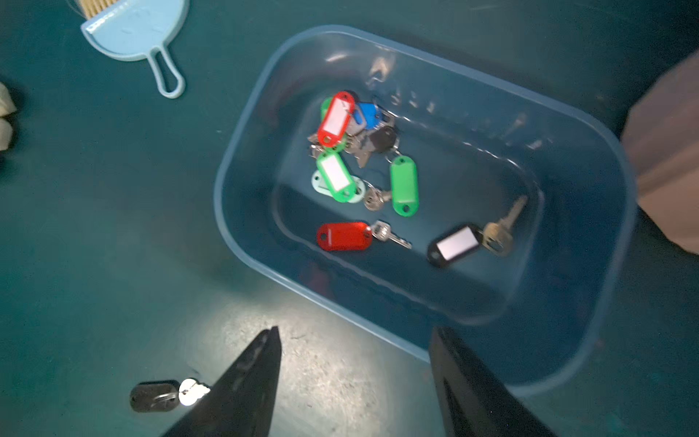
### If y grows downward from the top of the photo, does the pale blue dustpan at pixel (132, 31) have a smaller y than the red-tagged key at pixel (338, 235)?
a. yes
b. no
a. yes

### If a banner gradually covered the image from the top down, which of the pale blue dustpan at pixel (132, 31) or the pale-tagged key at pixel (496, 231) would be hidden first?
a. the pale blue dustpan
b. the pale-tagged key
a. the pale blue dustpan

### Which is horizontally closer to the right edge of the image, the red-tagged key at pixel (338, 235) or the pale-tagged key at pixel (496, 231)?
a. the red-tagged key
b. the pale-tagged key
b. the pale-tagged key

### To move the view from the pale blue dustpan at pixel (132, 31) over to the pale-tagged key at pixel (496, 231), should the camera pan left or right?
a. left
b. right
b. right

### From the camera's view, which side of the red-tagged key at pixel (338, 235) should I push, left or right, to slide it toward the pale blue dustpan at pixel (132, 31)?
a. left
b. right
b. right

